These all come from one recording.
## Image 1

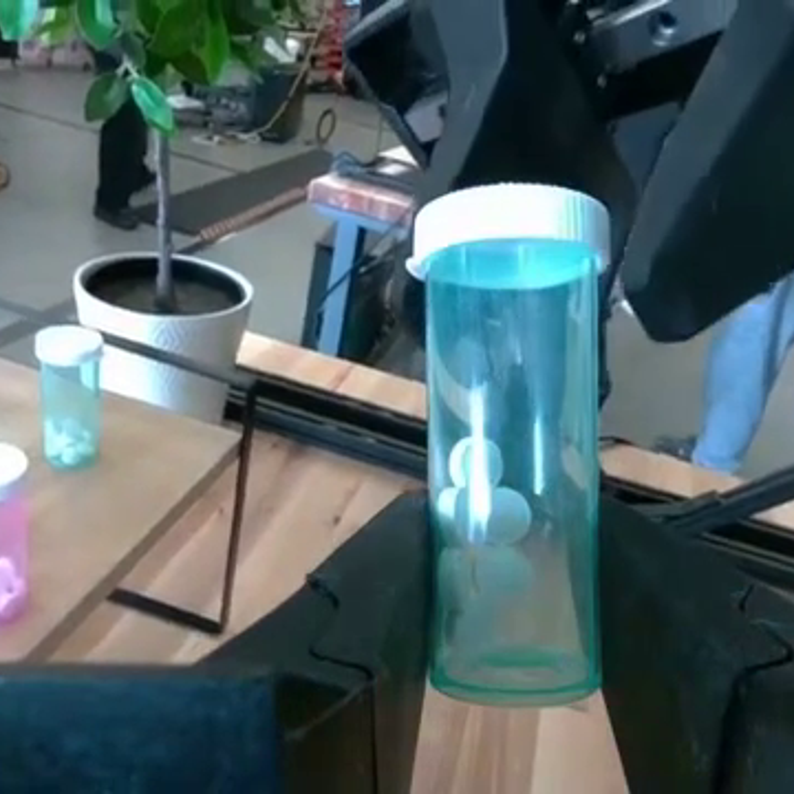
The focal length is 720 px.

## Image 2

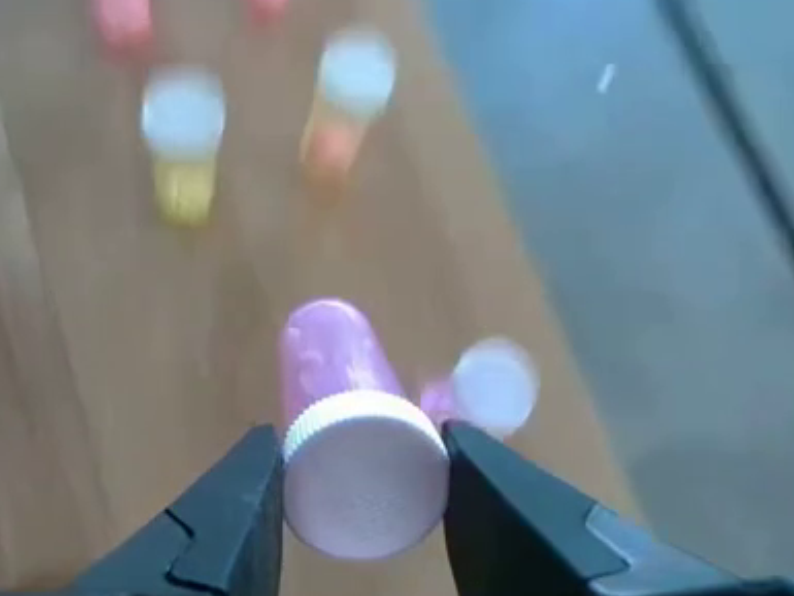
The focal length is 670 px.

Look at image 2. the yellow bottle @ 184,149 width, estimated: 2.3 cm
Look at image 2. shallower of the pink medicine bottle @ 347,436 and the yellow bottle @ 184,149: the pink medicine bottle
